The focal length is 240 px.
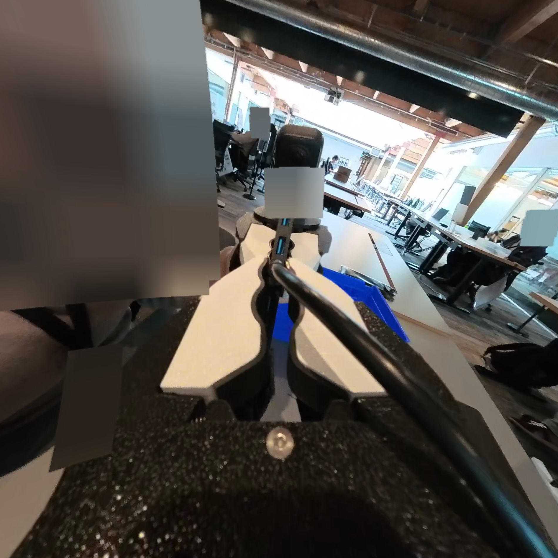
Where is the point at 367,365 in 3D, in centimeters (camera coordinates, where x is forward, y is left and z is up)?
(6.7, -2.5, -2.5)

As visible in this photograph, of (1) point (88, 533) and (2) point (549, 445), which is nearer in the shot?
(1) point (88, 533)

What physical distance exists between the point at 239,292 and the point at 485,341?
3403 mm

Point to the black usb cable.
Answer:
(346, 319)

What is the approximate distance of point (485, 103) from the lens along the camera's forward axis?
4015 mm

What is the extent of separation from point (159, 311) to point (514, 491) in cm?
66.2

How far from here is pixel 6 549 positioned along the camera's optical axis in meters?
0.187

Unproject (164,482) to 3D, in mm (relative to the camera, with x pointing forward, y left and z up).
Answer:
(44, 21, -38)

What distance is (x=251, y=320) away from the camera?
0.086 metres

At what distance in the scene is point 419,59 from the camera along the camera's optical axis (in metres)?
3.613

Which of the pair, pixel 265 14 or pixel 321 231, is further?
pixel 265 14

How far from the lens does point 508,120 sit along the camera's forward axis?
4.053m

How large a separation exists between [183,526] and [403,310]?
87.7 cm

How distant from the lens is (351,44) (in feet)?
12.385

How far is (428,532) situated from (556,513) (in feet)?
2.048

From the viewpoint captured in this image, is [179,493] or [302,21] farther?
[302,21]

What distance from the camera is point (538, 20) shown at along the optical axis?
269.1 centimetres

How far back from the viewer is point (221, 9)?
419.0 centimetres
